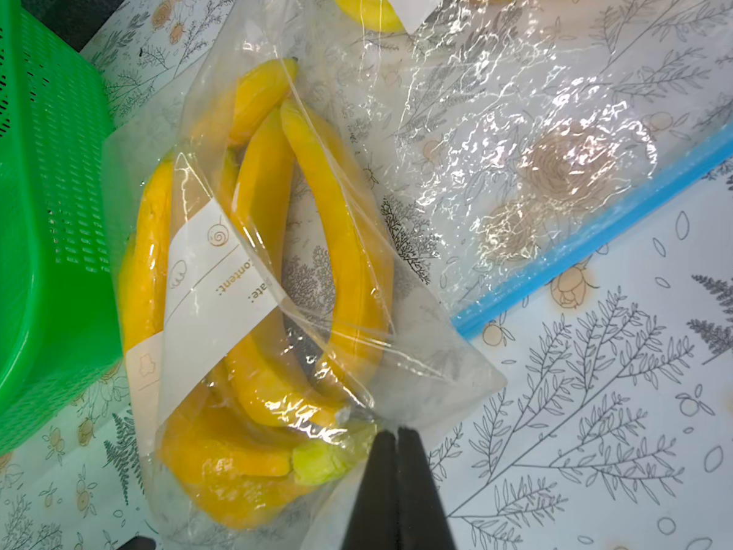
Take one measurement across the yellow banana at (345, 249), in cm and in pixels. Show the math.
Real size ≈ 14.4 cm
Edges: (328, 123), (363, 383)
Apparent size = √((363 - 328)² + (383 - 123)²) = 262 px
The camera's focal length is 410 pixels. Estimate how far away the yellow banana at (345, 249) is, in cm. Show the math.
Distance from the camera = focal length × real size / apparent size = 410 × 14.4 / 262 = 22.5 cm
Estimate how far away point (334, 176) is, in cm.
23.1
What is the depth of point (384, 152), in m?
0.265
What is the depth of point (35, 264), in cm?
23.1
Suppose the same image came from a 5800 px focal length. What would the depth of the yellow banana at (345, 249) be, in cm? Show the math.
Distance from the camera = focal length × real size / apparent size = 5800 × 14.4 / 262 = 318.8 cm
